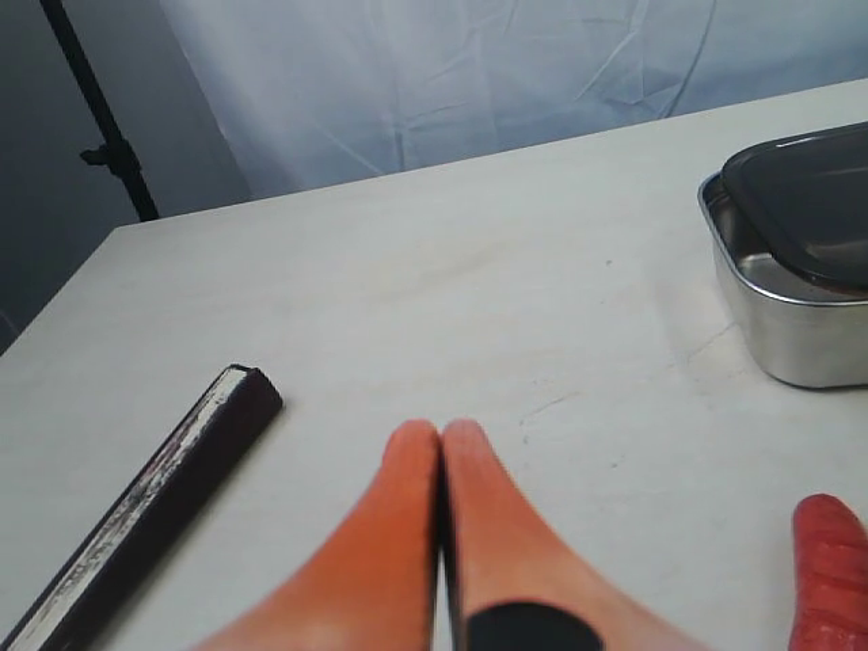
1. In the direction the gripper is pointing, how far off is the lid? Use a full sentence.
The remaining forward travel before the fingers are even with the lid is 25.9 cm.
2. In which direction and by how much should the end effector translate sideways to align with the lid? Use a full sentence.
The side-to-side move that centers the gripper on the lid is 19.7 cm right.
